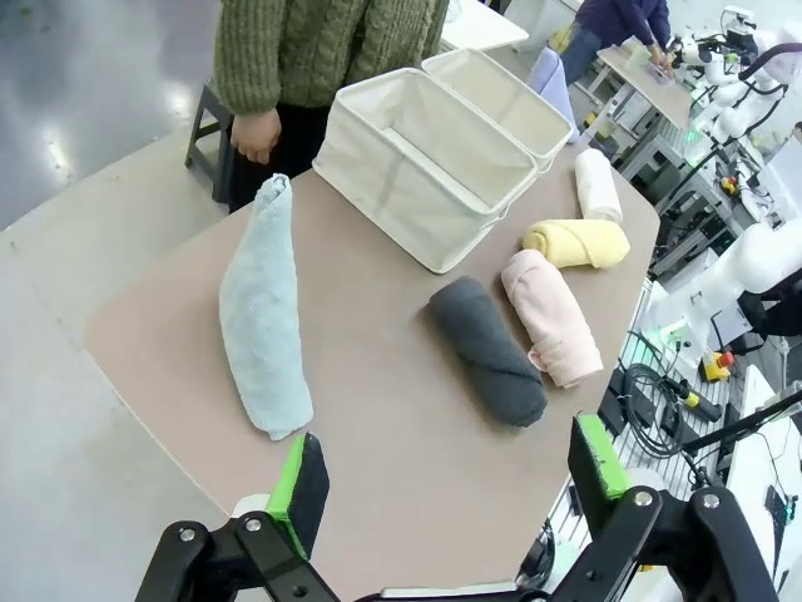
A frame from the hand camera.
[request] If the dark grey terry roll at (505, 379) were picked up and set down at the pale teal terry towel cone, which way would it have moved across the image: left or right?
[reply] left
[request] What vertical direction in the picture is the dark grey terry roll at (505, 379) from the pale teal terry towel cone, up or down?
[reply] down
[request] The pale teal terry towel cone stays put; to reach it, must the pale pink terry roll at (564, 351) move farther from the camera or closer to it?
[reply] closer
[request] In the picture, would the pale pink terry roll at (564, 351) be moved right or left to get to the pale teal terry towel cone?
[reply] left
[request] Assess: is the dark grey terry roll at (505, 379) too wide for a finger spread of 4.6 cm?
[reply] yep
